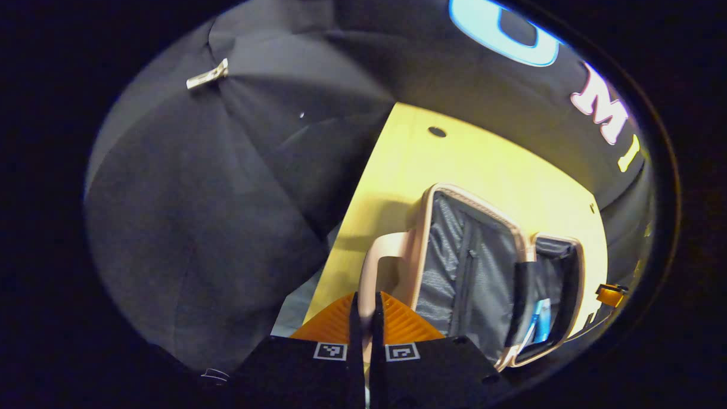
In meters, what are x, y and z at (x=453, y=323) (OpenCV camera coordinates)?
(0.115, 0.175, 0.184)

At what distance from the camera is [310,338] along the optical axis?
69 mm

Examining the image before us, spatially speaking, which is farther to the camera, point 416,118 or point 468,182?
point 416,118

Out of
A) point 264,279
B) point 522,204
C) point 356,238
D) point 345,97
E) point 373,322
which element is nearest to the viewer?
point 373,322

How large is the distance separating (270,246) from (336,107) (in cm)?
54.2

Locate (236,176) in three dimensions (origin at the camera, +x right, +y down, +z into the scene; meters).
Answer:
(-0.310, -0.080, 0.391)

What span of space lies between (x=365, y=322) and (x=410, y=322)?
0.027 metres

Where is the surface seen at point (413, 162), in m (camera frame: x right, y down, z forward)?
(0.114, -0.110, 0.422)

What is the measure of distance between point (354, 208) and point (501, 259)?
10.74 inches

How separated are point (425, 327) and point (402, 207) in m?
0.286

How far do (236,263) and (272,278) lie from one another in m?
0.208

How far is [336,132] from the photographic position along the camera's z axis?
1.904ft

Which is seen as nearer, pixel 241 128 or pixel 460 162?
pixel 241 128

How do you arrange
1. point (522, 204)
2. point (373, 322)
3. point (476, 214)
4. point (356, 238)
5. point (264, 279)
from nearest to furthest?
point (373, 322)
point (476, 214)
point (356, 238)
point (522, 204)
point (264, 279)

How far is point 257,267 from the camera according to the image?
582 millimetres

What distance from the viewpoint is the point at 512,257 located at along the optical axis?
0.792 feet

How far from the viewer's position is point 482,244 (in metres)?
0.248

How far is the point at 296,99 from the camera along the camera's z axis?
0.412 meters

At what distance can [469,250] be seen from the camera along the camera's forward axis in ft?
0.798

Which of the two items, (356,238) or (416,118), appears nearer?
(356,238)

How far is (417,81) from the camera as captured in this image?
429 millimetres

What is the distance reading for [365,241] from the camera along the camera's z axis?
31.0cm

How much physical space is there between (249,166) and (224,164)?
7.4cm
